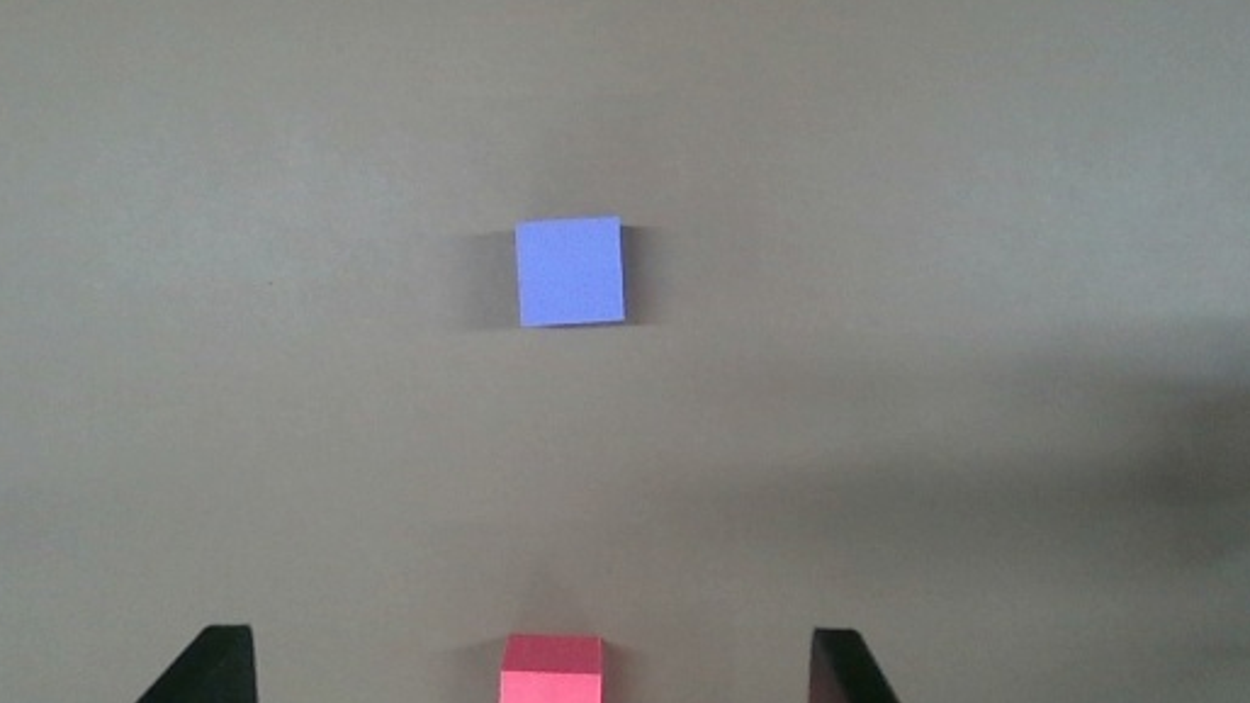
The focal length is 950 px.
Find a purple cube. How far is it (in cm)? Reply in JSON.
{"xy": [570, 256], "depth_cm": 54.8}
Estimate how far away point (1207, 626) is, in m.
0.622
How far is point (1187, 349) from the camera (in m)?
0.614
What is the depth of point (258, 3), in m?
0.599
